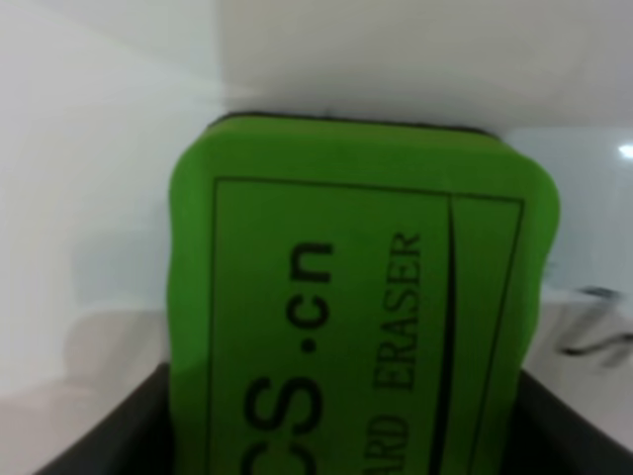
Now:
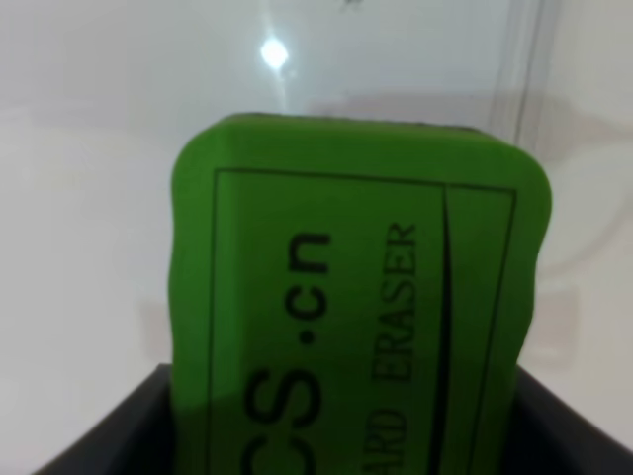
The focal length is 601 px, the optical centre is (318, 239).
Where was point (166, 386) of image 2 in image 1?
on the gripper
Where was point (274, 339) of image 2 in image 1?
moved
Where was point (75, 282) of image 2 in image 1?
out of view
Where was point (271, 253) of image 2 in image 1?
moved
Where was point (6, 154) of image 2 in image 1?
out of view
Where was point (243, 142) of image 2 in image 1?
moved
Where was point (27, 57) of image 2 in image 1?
out of view
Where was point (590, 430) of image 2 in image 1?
on the gripper
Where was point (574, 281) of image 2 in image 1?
out of view
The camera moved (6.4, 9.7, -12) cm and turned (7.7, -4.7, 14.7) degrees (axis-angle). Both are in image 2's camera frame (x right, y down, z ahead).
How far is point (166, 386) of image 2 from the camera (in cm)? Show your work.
Match in image 1: it moves with the camera, so can't triangulate
Depth by eye ≈ 10.5 cm
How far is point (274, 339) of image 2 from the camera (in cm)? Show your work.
Match in image 1: it moved, so can't triangulate
Depth by eye ≈ 9.8 cm
